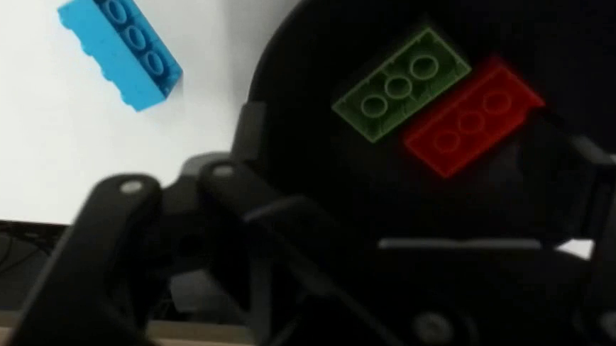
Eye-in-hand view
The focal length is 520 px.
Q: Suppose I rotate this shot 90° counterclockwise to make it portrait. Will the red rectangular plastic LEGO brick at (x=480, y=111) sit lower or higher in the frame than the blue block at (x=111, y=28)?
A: higher
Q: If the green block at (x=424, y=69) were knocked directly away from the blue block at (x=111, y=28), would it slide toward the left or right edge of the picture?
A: right
